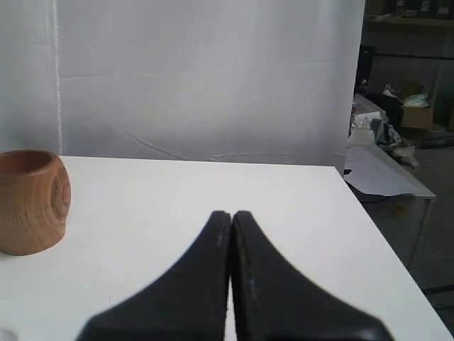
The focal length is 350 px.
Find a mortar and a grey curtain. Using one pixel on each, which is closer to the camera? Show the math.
Mortar: at (32, 201), depth ~ 41.2 cm
Grey curtain: at (206, 79), depth ~ 77.4 cm
Comparison: 41.2 < 77.4
Closer: mortar
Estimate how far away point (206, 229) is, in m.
0.101
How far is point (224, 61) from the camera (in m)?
0.760
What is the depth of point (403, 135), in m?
2.975
